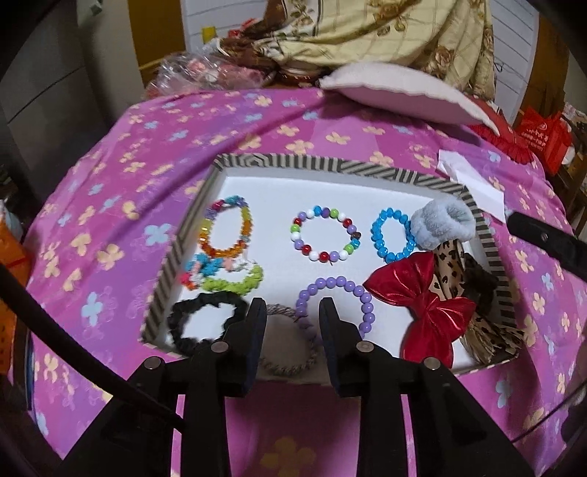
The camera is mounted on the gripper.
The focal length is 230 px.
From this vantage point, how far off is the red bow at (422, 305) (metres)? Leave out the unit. 0.16
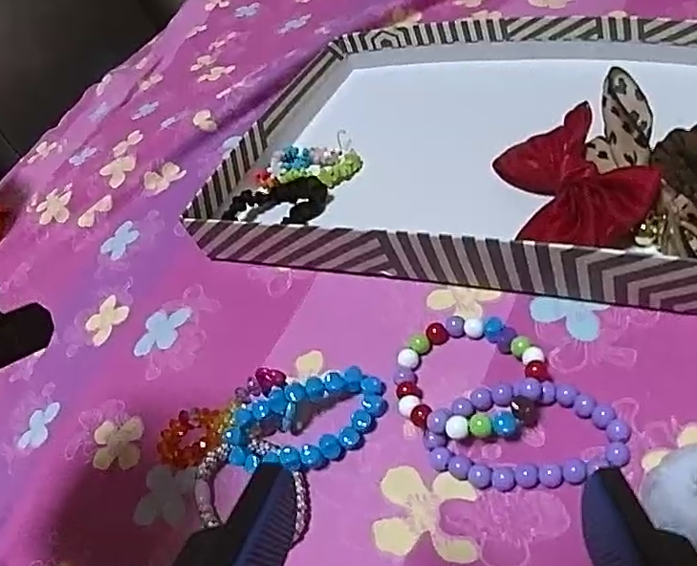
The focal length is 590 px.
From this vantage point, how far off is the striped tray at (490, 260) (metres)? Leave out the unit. 0.26
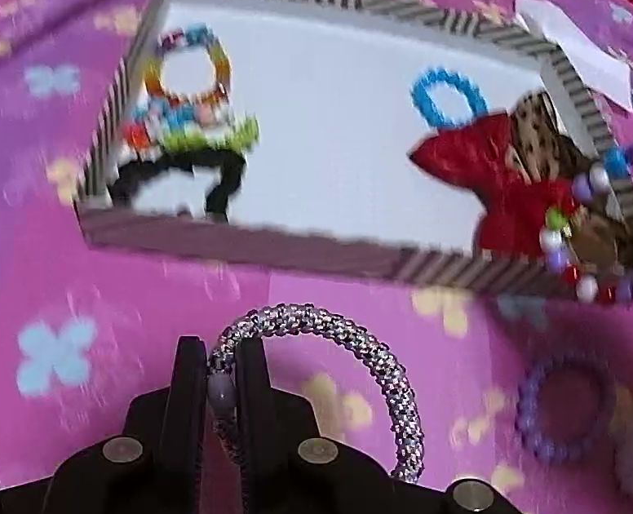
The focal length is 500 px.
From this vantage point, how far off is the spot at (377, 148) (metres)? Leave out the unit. 0.30
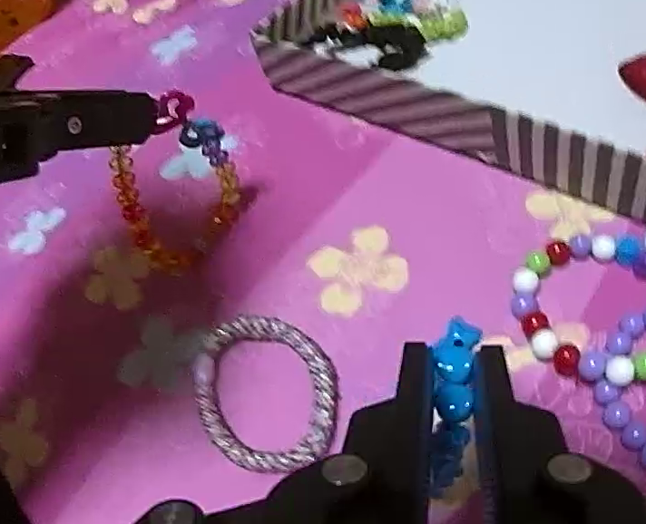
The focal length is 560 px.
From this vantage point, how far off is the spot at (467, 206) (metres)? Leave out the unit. 0.23
